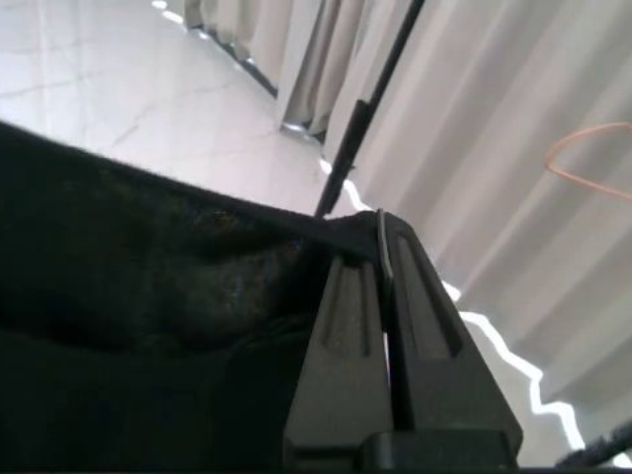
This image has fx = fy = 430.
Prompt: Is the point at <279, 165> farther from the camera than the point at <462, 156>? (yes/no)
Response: yes

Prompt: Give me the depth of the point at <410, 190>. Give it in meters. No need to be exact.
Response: approx. 1.7 metres

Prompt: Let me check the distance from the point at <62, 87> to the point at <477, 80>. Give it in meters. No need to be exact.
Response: approx. 1.7 metres

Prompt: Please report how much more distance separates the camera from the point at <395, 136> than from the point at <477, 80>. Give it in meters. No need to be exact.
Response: approx. 0.3 metres

